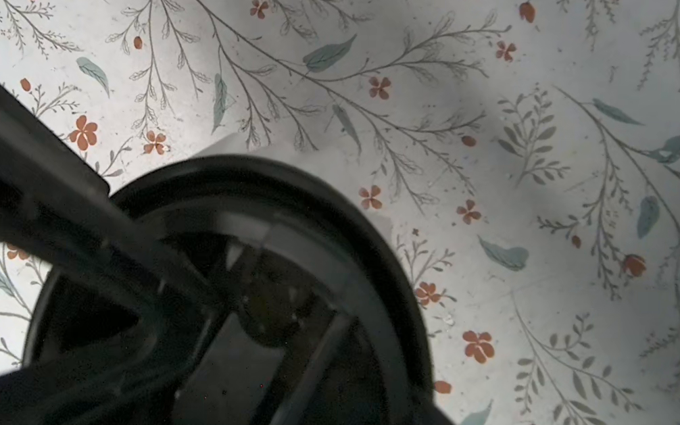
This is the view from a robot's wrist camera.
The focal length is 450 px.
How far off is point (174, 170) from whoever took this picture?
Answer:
It's roughly 9.5 cm from the lens.
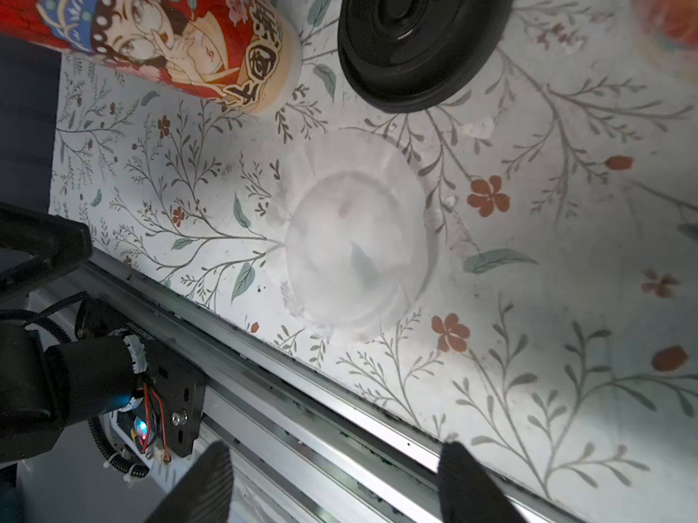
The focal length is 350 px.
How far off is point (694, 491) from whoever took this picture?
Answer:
It's roughly 13.2 cm from the lens.
